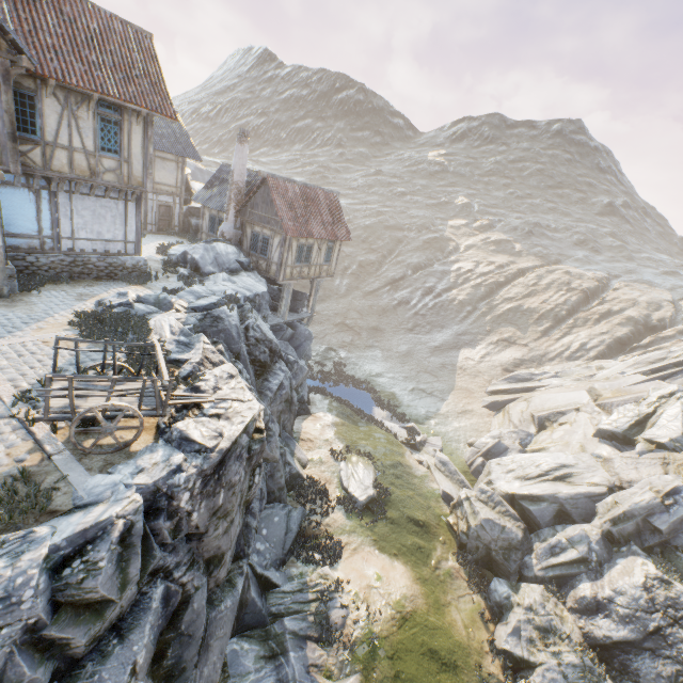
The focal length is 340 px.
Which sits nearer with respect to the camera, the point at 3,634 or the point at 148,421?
the point at 3,634

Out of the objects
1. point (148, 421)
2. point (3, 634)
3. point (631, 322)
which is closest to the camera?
point (3, 634)

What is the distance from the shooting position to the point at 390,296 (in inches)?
1811

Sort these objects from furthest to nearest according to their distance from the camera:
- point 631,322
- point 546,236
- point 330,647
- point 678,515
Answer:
point 546,236 > point 631,322 > point 678,515 > point 330,647

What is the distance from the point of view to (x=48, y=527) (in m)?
5.19

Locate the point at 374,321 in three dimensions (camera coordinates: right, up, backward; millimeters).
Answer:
(4051, 2457, -42500)

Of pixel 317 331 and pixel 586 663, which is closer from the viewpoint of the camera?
pixel 586 663

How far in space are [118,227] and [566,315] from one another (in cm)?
4508

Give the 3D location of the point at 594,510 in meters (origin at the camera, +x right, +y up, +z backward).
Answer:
(12.27, -8.19, -16.53)

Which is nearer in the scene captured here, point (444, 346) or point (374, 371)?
point (374, 371)

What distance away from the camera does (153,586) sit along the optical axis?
20.7ft

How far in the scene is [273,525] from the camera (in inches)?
514

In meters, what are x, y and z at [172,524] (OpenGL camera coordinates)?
(-3.23, -3.50, -6.53)

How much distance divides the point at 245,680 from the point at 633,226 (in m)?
105

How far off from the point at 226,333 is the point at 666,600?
746 inches

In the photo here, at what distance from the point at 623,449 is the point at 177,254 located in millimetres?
27997

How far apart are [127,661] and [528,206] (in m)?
90.6

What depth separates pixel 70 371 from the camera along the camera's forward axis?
8.84 m

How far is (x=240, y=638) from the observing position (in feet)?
33.0

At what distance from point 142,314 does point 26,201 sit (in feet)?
19.6

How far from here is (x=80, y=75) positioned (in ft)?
38.5

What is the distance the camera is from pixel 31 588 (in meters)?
4.52

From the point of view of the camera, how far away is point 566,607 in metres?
13.8
